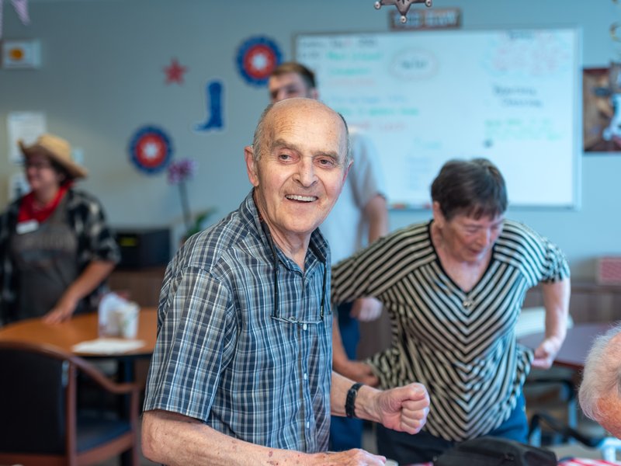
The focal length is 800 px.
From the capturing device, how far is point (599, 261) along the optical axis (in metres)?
4.93

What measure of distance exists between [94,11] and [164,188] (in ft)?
4.39

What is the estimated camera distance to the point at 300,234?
4.91 ft

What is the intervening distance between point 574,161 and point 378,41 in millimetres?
1480

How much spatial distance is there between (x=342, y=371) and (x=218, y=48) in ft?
11.9

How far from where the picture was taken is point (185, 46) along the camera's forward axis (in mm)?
5539

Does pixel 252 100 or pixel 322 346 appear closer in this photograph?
pixel 322 346

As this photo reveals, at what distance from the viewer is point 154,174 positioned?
5.68 meters

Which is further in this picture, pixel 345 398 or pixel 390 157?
pixel 390 157

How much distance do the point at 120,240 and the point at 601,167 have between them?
3.17m

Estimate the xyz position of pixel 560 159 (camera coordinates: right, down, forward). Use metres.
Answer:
(1.60, -0.47, 5.13)

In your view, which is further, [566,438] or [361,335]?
[361,335]

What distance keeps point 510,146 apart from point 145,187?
2.53 meters

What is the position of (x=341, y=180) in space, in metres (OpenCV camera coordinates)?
(0.06, -0.10, 1.46)

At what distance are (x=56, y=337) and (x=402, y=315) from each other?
2050 millimetres

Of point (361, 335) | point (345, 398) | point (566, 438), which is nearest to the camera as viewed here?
point (345, 398)

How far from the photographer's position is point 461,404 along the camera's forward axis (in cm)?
213

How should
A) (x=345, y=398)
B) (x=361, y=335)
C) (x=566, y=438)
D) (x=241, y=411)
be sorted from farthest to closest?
1. (x=361, y=335)
2. (x=566, y=438)
3. (x=345, y=398)
4. (x=241, y=411)

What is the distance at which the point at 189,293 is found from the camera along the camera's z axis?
1312 mm

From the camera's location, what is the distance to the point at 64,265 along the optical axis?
3953 mm

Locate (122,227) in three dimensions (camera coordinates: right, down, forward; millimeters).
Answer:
(-1309, -35, 5574)

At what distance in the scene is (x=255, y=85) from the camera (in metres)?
5.46

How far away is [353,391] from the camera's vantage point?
1.72m
